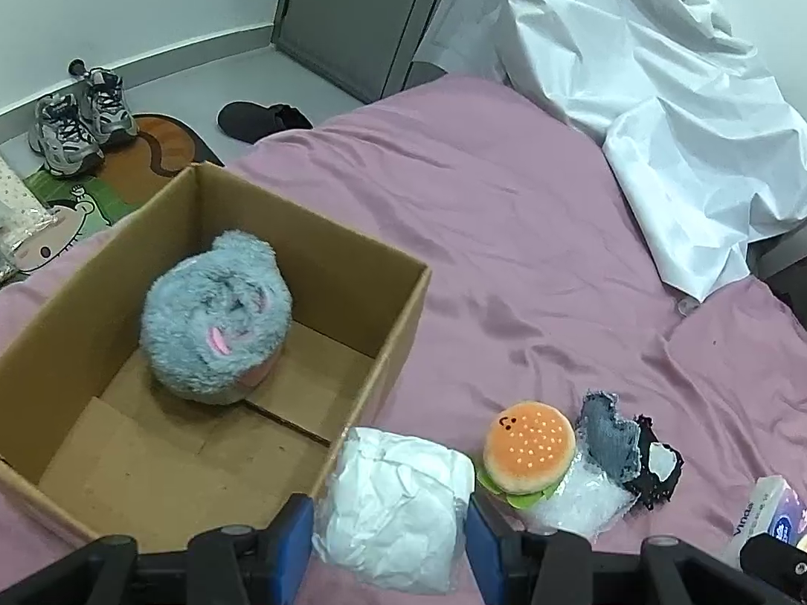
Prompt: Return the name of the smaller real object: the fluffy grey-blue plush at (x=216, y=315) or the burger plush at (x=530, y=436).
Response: burger plush

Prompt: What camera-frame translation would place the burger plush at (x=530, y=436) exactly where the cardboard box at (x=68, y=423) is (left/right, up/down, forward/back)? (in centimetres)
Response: left: 24.9, up: 0.6, back: 1.8

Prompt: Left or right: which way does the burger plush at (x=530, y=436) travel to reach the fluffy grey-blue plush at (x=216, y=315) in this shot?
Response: left

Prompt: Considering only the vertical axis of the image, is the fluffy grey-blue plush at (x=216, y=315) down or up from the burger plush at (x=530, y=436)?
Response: up

